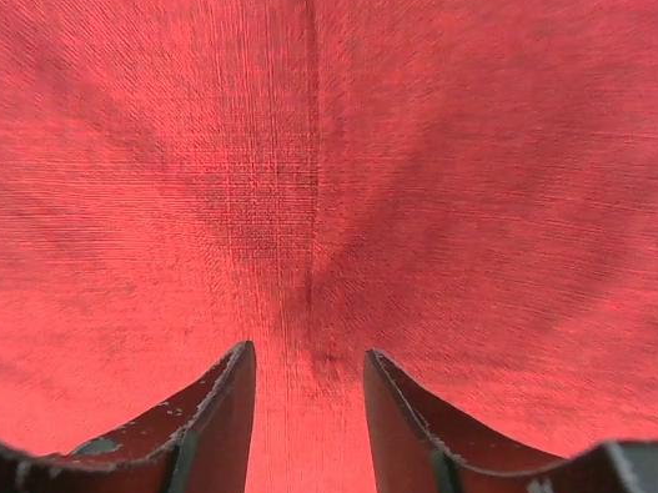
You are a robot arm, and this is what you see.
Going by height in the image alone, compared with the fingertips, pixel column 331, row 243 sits higher.
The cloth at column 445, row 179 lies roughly 68 millimeters from the fingertips.
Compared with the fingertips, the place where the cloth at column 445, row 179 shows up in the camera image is higher.
